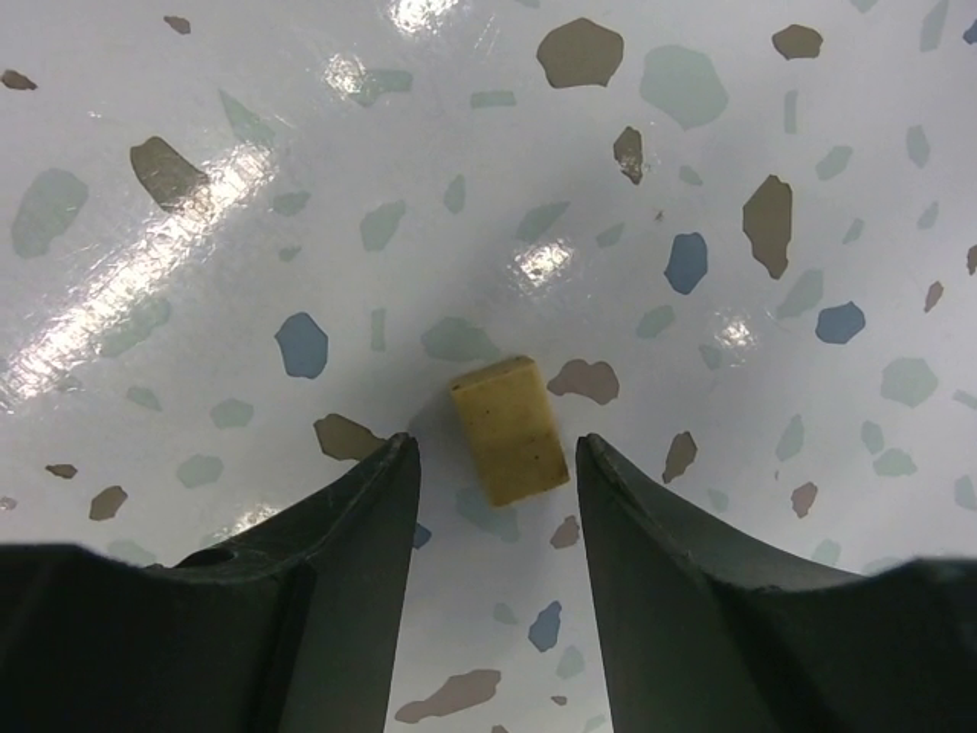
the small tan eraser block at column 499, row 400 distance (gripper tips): 1.4 centimeters.
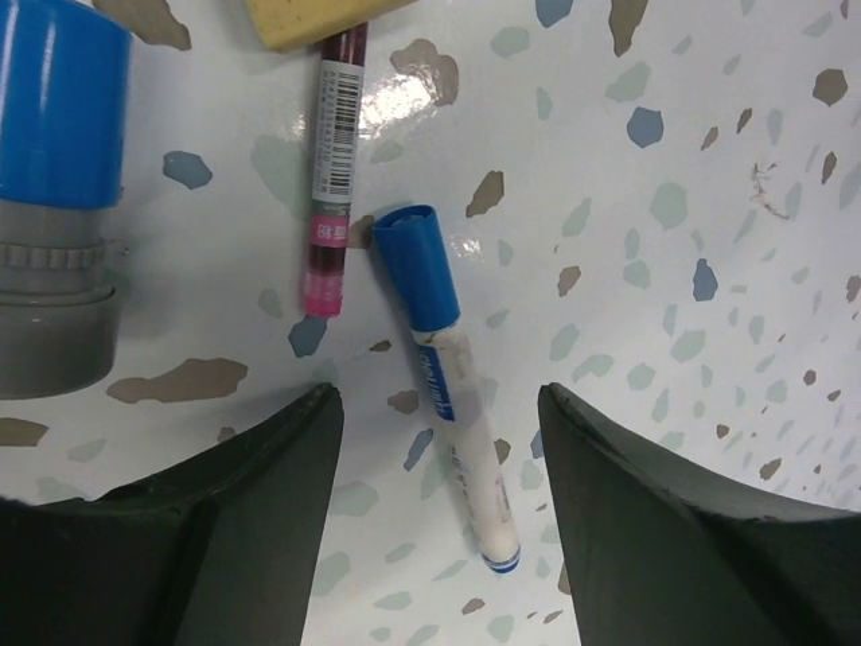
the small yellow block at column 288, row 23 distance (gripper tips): 9.5 centimeters.
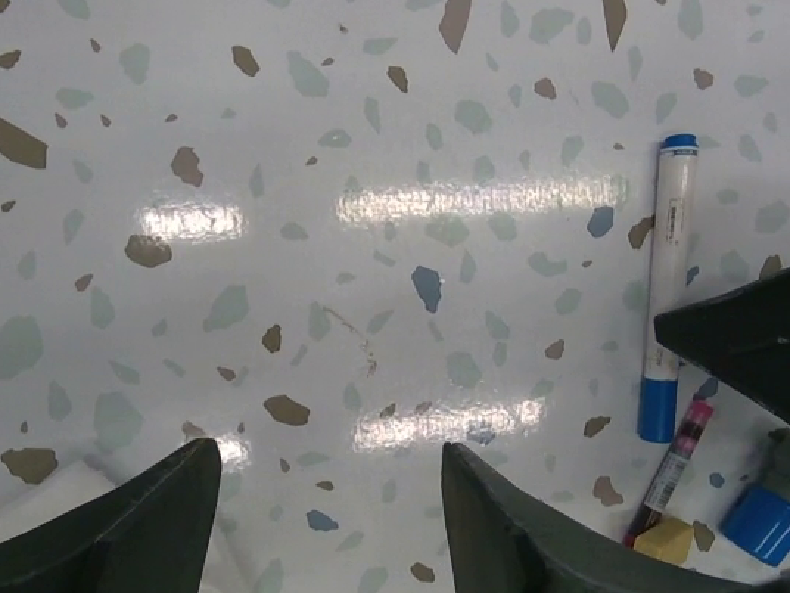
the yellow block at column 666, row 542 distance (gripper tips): 20.9 centimeters.
